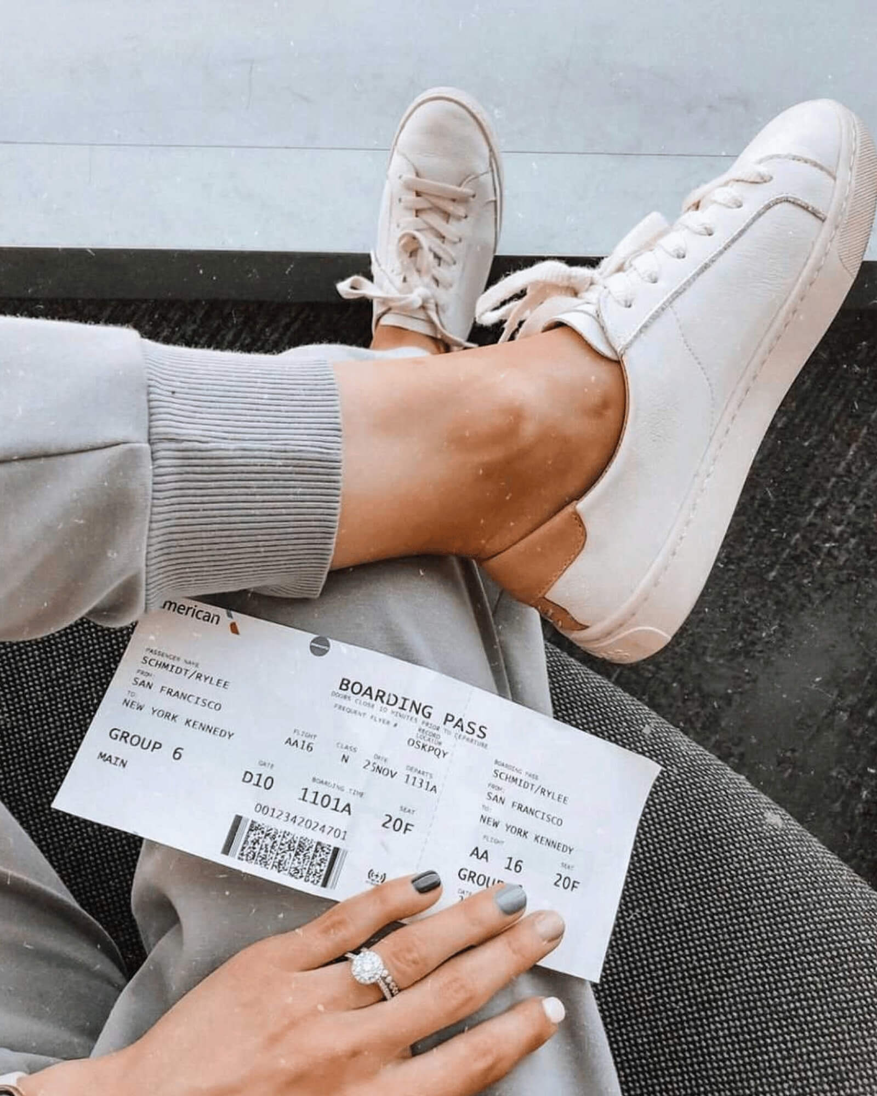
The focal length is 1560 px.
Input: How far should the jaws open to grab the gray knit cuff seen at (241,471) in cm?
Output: 9.2 cm
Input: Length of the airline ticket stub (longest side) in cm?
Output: 23.1 cm
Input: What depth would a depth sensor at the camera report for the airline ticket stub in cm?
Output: 65.5 cm
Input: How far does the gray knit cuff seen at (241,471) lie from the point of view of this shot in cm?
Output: 60.9 cm
